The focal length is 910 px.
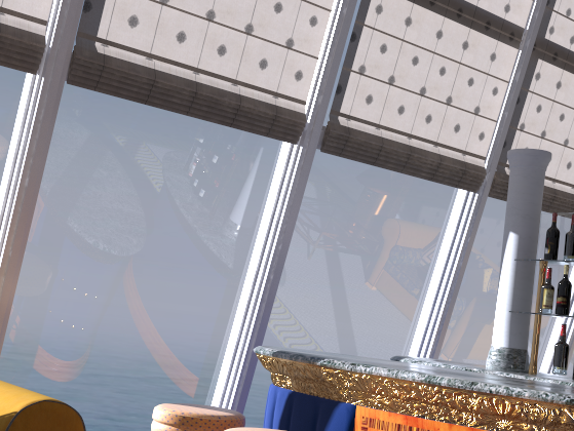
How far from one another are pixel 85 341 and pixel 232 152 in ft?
22.3

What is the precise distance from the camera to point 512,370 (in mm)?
4487

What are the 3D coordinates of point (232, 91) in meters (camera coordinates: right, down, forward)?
(-0.28, -0.63, 4.70)

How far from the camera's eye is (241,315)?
5200 mm

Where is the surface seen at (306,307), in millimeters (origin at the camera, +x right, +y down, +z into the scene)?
(580, 2731, 26934)

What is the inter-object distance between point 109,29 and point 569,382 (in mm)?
2642

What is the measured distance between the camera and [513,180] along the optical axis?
4.66m

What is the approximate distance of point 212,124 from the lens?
2658 cm

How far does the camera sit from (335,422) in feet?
11.8

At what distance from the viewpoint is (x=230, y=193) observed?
2636 cm

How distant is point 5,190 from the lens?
4.23 meters

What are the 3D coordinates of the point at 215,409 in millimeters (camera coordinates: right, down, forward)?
(-303, 821, 3811)

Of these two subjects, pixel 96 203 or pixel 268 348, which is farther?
pixel 96 203

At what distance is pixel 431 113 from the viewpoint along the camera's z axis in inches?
219

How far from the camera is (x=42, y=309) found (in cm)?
2427

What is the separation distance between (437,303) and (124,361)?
2024 cm

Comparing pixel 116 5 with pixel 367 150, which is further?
pixel 367 150

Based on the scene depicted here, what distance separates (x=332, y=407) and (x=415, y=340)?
16.9ft

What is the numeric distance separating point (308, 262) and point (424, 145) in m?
21.5

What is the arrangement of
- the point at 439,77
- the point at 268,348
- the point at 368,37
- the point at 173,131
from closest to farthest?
the point at 268,348
the point at 368,37
the point at 439,77
the point at 173,131

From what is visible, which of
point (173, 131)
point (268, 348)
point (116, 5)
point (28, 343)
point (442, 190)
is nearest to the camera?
point (268, 348)

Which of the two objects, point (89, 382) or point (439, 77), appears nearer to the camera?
point (439, 77)

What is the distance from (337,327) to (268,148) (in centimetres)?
574
